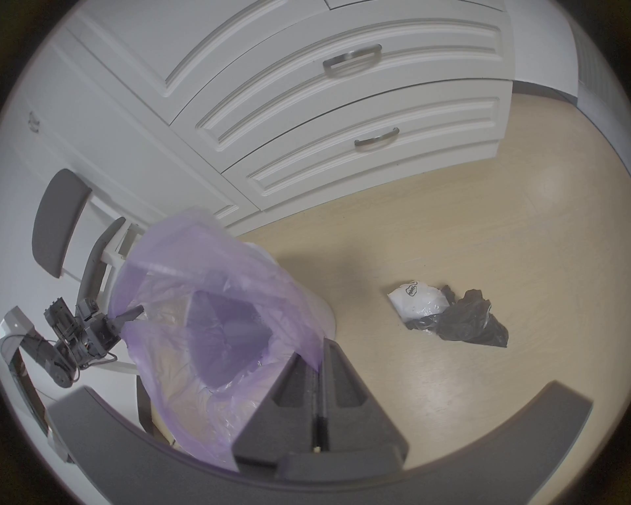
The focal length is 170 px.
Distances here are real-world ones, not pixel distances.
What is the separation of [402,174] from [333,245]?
29.3 centimetres

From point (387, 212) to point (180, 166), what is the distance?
0.59 metres

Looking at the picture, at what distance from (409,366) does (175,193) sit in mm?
779

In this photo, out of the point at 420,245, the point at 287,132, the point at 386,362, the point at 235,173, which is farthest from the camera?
the point at 235,173

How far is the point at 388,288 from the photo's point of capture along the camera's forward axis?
1.174 ft

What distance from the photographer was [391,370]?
0.28 m

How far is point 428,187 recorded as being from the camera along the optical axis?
40.9 centimetres

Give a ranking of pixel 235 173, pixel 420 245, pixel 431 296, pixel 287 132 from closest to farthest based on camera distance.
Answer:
1. pixel 431 296
2. pixel 287 132
3. pixel 420 245
4. pixel 235 173

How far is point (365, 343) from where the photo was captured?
329mm

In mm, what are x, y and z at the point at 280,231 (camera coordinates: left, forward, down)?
(121, 588, -77)

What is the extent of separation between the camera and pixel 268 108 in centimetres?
27.3

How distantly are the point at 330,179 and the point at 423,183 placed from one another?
10.58 inches

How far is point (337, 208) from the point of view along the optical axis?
0.52m

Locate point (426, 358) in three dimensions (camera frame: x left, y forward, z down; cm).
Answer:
(-21.9, 26.4, 20.5)

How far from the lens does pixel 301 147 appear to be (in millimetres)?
363

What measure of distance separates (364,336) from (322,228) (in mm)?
318

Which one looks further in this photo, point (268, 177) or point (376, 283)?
point (268, 177)

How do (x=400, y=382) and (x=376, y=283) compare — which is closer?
(x=400, y=382)

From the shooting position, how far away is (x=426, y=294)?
10.19 inches

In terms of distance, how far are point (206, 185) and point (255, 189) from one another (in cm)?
15.1

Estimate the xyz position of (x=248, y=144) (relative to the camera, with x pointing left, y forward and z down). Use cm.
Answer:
(15.5, 34.1, -25.6)

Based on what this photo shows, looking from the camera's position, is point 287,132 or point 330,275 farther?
point 330,275

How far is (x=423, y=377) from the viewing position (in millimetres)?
251
